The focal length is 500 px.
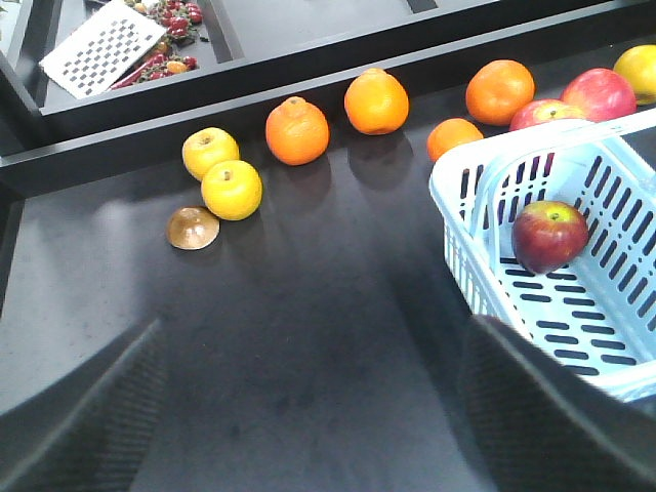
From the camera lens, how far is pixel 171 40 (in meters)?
1.020

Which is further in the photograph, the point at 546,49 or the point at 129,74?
the point at 129,74

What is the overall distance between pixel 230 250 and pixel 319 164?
0.629ft

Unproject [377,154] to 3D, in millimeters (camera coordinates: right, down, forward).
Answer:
(92, -104, 754)

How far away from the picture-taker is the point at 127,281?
25.88 inches

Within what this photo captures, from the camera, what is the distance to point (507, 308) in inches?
15.77

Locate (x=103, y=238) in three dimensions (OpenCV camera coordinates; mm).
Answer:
(-297, 20, 712)

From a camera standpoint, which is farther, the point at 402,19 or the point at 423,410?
the point at 402,19

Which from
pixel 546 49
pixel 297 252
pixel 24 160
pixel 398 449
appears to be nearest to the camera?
pixel 398 449

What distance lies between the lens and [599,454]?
72 mm

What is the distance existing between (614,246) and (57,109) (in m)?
0.798

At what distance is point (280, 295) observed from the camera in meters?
0.614

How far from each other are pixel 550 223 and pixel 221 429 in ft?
1.324

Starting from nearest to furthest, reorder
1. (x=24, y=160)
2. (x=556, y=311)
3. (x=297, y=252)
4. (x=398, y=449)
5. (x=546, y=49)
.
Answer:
(x=398, y=449)
(x=556, y=311)
(x=297, y=252)
(x=24, y=160)
(x=546, y=49)

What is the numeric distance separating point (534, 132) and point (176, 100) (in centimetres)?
56.9

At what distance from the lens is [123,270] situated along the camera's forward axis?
67.1 cm

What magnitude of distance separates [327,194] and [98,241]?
324mm

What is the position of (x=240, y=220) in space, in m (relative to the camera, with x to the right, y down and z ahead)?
(-0.104, -0.005, 0.701)

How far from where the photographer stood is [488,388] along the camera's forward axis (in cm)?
11.1

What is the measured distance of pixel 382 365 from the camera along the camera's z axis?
1.782ft

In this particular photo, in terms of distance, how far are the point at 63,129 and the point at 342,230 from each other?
0.500 metres

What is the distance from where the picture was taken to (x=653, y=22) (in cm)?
82.7

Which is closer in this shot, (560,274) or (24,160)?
(560,274)
